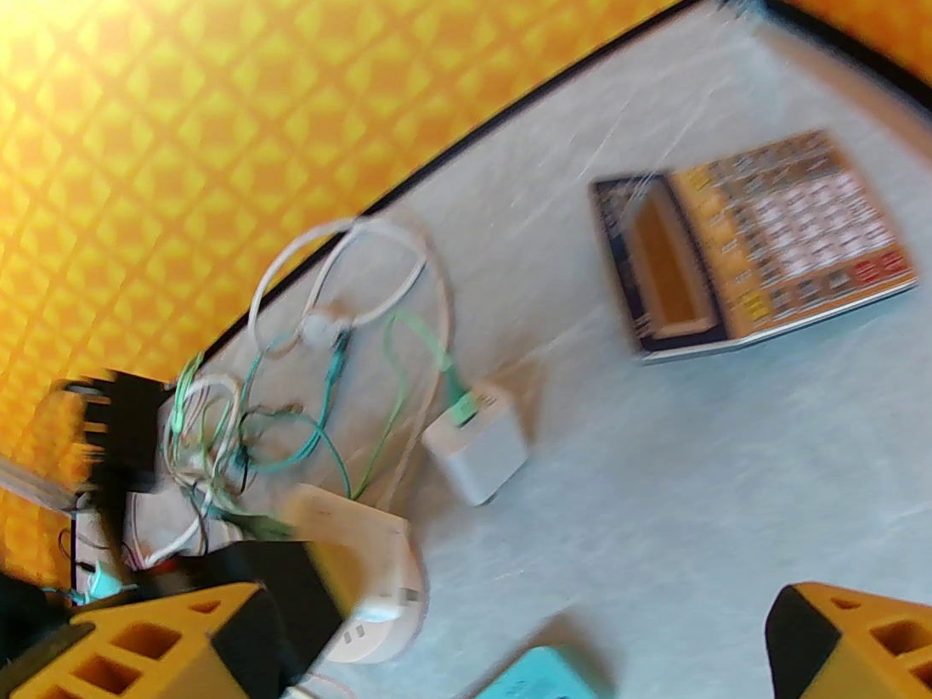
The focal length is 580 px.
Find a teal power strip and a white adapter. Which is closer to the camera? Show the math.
Teal power strip: at (544, 692), depth ≈ 23.8 cm
White adapter: at (483, 451), depth ≈ 30.7 cm
Depths: 23.8 < 30.7
Closer: teal power strip
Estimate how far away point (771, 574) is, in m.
0.241
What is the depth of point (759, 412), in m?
0.285
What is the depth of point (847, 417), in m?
0.257
